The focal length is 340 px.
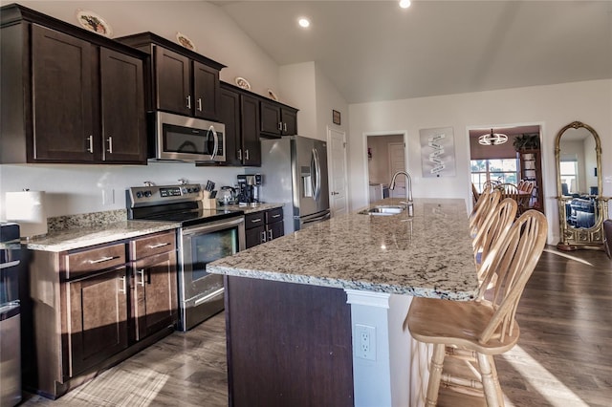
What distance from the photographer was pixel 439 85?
5695 millimetres

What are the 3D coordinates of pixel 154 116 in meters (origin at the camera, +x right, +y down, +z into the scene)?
(-1.22, -0.70, 2.76)

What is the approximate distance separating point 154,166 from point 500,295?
141 inches

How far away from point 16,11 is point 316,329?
2366 mm

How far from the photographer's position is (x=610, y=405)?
5.79ft

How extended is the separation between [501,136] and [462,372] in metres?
6.54

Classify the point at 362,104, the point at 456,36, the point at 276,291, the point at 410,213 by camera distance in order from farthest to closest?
1. the point at 362,104
2. the point at 456,36
3. the point at 410,213
4. the point at 276,291

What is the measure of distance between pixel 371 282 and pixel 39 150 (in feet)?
6.94

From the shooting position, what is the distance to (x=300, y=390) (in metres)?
1.11

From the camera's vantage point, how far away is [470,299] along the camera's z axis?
79cm

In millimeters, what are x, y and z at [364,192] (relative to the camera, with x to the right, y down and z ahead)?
(1132, -212, 6602)

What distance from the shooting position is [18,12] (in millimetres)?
1922

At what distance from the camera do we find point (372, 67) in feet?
17.1

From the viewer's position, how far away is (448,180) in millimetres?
6121

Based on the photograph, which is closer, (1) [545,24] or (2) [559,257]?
(1) [545,24]

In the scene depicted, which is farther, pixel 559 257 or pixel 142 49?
pixel 559 257

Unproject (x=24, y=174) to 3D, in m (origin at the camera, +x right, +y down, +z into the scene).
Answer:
(-1.84, -0.19, 2.24)

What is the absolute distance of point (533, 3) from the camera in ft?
12.1

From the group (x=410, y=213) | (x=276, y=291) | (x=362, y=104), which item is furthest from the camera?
(x=362, y=104)

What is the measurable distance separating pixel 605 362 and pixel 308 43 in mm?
4465

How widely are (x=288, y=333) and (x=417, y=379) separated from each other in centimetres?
81

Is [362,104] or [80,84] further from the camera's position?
[362,104]

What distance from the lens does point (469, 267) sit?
1001 mm
